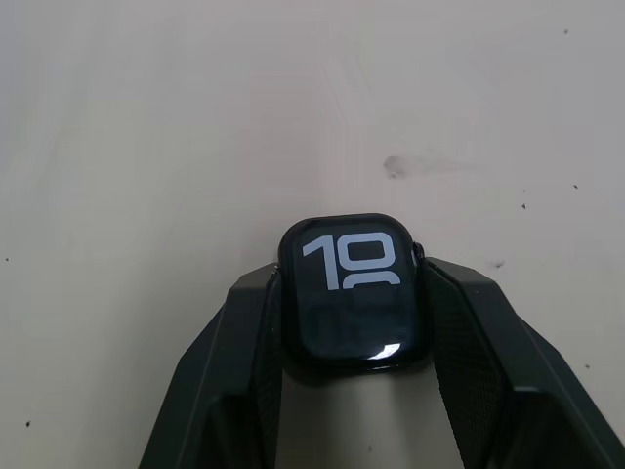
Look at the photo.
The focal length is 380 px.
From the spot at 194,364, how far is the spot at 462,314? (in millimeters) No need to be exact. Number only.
48

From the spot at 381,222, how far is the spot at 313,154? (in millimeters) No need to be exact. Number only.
43

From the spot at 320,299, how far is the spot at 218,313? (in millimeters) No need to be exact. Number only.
28

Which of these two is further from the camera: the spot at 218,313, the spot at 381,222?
spot at 381,222

